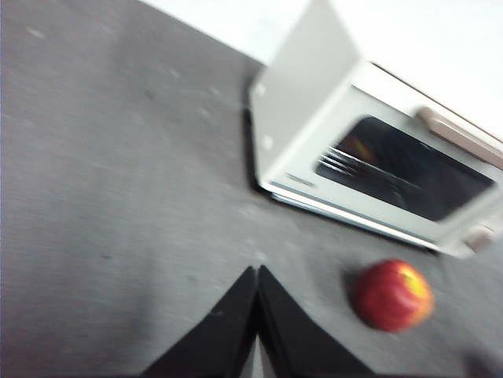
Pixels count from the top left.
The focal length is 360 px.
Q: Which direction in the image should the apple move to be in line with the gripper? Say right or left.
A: left
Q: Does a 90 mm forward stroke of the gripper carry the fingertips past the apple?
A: no
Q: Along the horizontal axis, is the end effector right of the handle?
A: no
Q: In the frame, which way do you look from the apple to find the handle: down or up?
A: up
